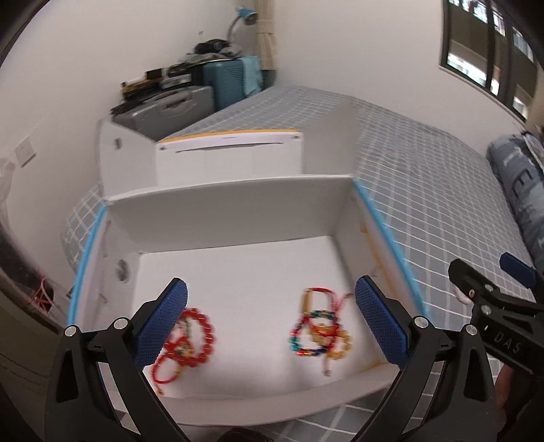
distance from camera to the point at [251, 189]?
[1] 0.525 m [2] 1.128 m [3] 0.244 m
[3] 0.244 m
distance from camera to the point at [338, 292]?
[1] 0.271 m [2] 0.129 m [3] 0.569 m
[1] 0.271 m
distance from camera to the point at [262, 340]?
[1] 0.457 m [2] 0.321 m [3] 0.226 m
[3] 0.226 m
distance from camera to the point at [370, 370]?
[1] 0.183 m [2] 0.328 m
[1] 0.183 m
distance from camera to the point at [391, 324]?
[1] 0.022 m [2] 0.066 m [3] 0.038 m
[2] 0.066 m
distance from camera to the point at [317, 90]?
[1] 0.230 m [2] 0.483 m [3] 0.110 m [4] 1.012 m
[4] 1.012 m
